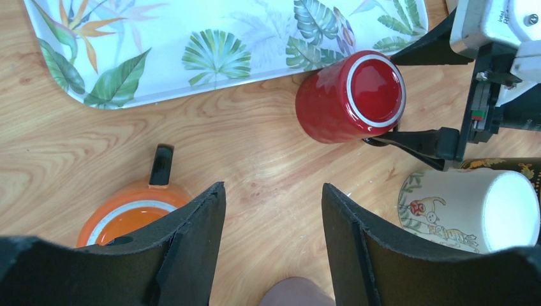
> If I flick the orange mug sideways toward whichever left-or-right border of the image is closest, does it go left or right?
left
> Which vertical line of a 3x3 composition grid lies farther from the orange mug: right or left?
right
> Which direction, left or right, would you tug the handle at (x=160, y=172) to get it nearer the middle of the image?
right
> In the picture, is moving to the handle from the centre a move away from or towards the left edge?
towards
